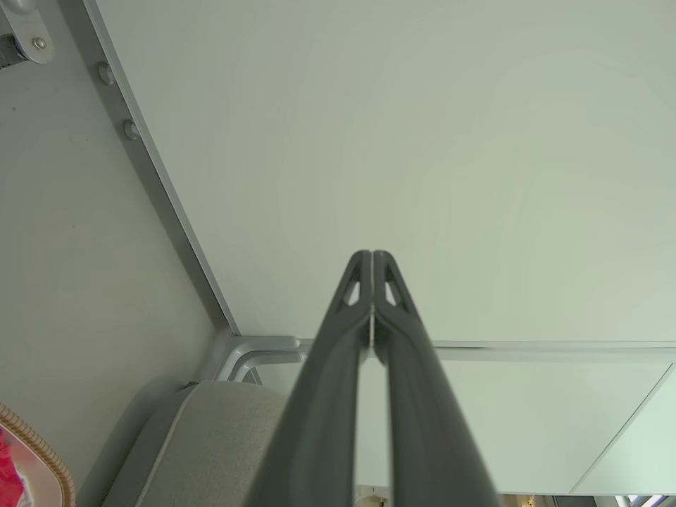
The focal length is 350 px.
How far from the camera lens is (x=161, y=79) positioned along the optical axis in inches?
21.75

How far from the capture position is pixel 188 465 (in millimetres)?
574

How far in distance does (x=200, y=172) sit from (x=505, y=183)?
0.56 metres

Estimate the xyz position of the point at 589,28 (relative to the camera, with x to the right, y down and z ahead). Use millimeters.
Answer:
(333, -300, 409)

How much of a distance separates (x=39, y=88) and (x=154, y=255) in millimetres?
355

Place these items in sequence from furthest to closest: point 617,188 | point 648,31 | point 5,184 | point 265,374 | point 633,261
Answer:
point 265,374 > point 633,261 > point 617,188 > point 5,184 > point 648,31

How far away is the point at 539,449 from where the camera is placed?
116.8cm

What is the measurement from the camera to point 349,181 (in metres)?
0.62

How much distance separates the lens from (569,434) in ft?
3.55

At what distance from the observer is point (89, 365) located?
59.8cm

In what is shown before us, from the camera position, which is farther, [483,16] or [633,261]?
[633,261]

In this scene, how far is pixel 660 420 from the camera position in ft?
3.15

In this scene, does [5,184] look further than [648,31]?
Yes

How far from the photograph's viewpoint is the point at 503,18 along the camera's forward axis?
0.42 metres

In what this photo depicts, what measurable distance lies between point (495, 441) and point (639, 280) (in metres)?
0.80

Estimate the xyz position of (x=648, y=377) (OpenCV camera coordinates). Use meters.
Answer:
(0.841, 0.340, 0.853)

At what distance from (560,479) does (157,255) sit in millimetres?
1670

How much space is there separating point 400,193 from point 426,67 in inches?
8.53

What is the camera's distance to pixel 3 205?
0.46m

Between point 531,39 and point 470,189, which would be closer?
point 531,39

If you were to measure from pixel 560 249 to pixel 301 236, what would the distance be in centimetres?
52.0

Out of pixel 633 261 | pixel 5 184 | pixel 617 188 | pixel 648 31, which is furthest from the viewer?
pixel 633 261

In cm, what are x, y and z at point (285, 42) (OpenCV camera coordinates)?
(-7.6, -31.0, 49.3)
